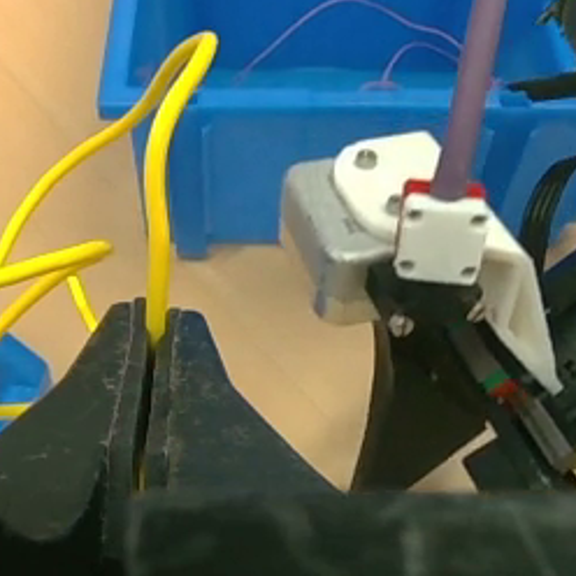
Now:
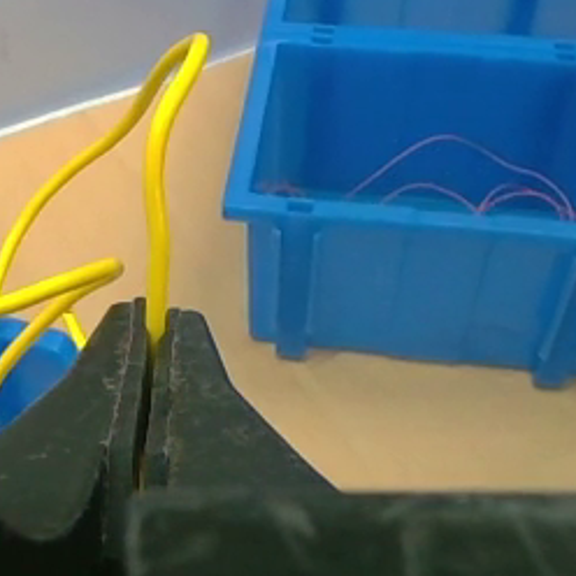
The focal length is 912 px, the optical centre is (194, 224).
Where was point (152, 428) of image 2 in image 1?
on the gripper
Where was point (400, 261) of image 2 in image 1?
[299, 147]
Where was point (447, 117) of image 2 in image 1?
out of view
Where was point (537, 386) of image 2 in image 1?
hidden
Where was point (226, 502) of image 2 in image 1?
on the gripper
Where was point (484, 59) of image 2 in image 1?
out of view
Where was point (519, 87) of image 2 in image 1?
out of view
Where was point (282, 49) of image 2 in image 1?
out of view
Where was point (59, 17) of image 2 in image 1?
out of view
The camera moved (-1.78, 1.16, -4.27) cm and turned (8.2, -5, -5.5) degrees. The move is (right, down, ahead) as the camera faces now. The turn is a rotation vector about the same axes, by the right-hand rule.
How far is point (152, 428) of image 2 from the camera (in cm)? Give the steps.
Match in image 1: it moves with the camera, so can't triangulate
Depth ~ 9.4 cm
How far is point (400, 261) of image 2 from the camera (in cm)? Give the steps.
Match in image 1: (299, 147)
Lens distortion: small
Corrected for the turn = (299, 147) rotated by (-8.2, 5, 5.5) degrees = (381, 292)
Disparity in y = 292 - 261 = 31 px
Pixels from centre = 292 - 224 = 68 px
Depth = (focal length * move down - pixels from centre * move ahead) / disparity = (912 * 1.16 - 68 * (-4.27)) / 31 = (1057.92 - (-290.36)) / 31 = 1348.28 / 31 = 43.5 cm
